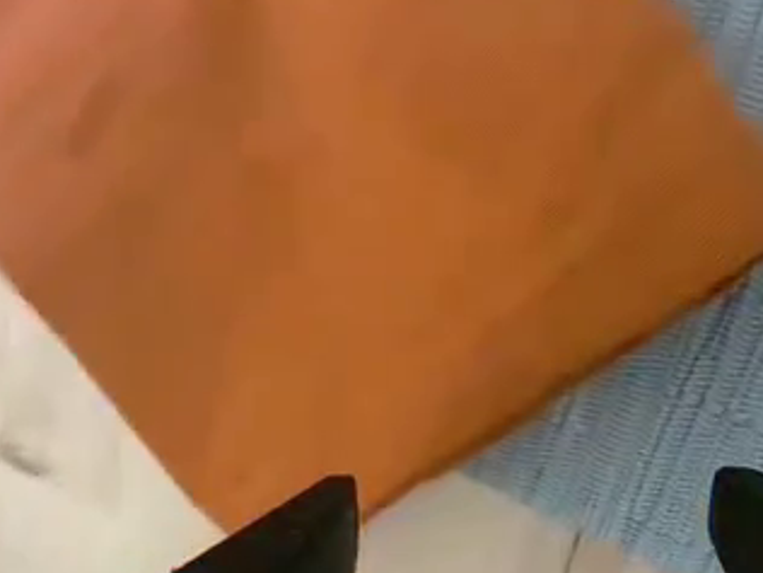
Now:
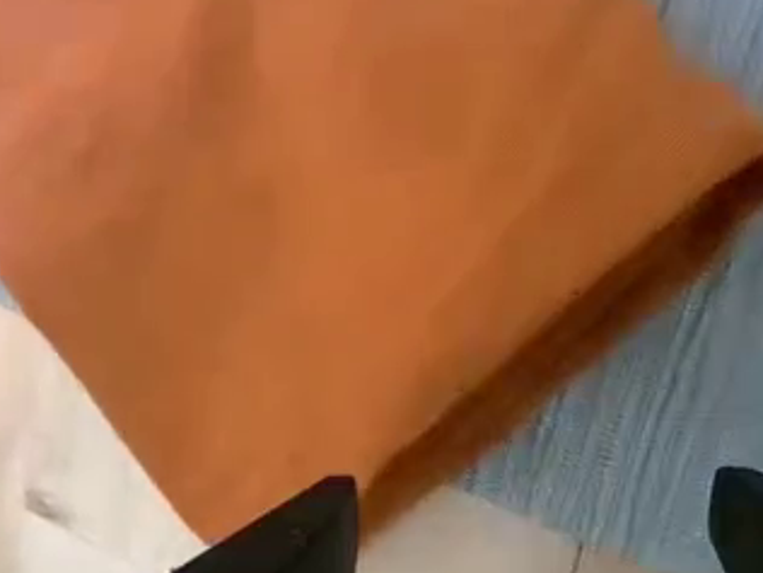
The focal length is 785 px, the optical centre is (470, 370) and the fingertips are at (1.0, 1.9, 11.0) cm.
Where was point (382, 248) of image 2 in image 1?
[411, 255]
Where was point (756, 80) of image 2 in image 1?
out of view
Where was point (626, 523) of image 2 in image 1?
[625, 513]
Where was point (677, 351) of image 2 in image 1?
[686, 361]
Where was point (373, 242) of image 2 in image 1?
[401, 248]
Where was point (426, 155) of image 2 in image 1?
[462, 167]
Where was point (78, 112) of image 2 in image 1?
[64, 82]
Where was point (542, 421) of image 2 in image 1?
[549, 418]
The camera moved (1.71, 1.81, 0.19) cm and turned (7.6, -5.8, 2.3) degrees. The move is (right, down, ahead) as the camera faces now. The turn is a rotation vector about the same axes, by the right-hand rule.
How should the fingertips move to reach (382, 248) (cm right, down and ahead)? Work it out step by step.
In image 1: (411, 255)
Lens distortion: small
Corrected for the turn = (411, 255) rotated by (-7.6, 5.8, -2.3) degrees = (488, 361)
Disparity in y = 361 - 248 = 113 px
Pixels from centre = 361 - 370 = -9 px
Depth = (focal length · move down - pixels from centre · move ahead) / disparity = (785 · 1.81 - (-9) · 0.19) / 113 = (1420.85 - (-1.71)) / 113 = 1422.56 / 113 = 12.6 cm
Right of the camera = (x - centre x) · depth / focal length = (382 - 470) · 12.6 / 785 = -1.4 cm
Down from the camera = (y - centre y) · depth / focal length = (248 - 370) · 12.6 / 785 = -2.0 cm
Offset = (right, down, depth) - fingertips = (-1.4, -2.0, 12.6) - (1.0, 1.9, 11.0) = (-2.4, -3.9, 1.6) cm
Between the fingers? no
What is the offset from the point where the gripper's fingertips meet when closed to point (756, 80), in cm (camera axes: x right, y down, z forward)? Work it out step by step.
In image 1: out of view, so can't triangulate
Depth ≈ 11.9 cm
Right of the camera = (x - centre x) · depth / focal length = (756 - 470) · 11.9 / 785 = 4.3 cm
Down from the camera = (y - centre y) · depth / focal length = (80 - 370) · 11.9 / 785 = -4.4 cm
Offset = (right, down, depth) - fingertips = (4.3, -4.4, 11.9) - (1.0, 1.9, 11.0) = (3.3, -6.3, 0.9) cm
Between the fingers? no
